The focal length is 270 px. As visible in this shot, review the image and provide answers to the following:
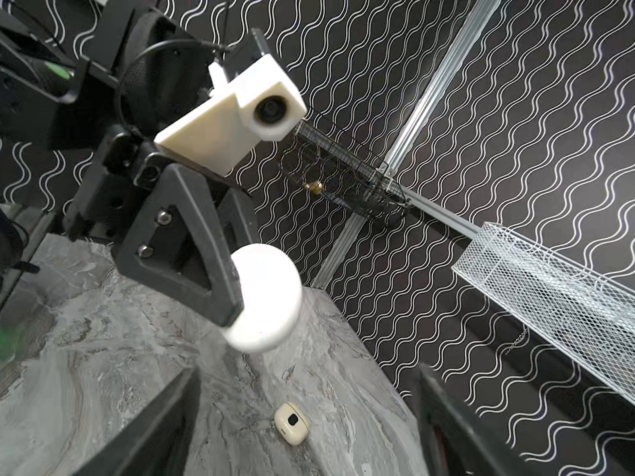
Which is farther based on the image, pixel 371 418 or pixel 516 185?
pixel 516 185

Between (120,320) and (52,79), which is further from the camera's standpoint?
(120,320)

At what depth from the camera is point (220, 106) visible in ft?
0.474

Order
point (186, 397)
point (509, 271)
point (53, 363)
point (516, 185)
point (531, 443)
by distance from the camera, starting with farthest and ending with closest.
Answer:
point (516, 185), point (531, 443), point (509, 271), point (53, 363), point (186, 397)

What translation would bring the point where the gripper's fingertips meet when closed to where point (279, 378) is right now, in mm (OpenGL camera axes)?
(-65, -190, -391)

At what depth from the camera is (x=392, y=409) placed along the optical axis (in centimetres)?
58.7

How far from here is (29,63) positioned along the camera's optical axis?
0.564 feet

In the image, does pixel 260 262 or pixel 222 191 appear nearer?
pixel 260 262

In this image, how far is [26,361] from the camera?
0.969ft

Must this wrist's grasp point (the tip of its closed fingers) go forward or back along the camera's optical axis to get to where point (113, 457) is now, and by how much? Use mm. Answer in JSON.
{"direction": "back", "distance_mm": 43}

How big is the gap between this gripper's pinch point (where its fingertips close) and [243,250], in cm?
6.5

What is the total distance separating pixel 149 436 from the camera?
59 millimetres

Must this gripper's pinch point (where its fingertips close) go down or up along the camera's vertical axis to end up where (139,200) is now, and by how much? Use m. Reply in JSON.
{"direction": "up", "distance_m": 0.068}

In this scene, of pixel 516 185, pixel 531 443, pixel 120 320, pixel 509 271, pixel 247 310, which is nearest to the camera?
pixel 247 310

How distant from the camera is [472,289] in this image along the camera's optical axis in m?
0.635

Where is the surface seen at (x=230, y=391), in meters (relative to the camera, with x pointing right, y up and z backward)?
(-0.136, -0.221, -0.411)

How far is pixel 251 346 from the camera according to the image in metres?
0.120

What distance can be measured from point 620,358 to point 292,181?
0.650 metres

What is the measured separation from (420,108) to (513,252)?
513mm

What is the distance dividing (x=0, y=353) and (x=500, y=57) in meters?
1.094

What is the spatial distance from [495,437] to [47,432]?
395 millimetres

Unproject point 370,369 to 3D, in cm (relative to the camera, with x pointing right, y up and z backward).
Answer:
(12.7, -30.2, -66.8)

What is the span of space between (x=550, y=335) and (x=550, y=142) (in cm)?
40.9

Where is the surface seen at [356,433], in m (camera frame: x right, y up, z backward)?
(0.068, -0.323, -0.483)

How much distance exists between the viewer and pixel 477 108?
0.721 metres

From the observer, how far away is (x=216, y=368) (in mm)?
430

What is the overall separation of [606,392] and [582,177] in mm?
360
